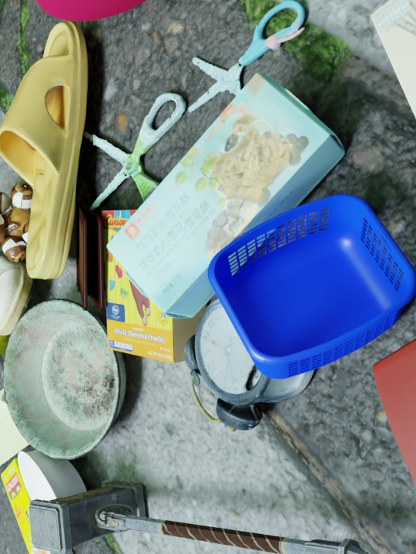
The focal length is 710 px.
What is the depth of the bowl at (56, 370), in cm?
70.8
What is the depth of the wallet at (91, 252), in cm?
68.1
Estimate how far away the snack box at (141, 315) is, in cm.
61.8
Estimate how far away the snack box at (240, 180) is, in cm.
51.7
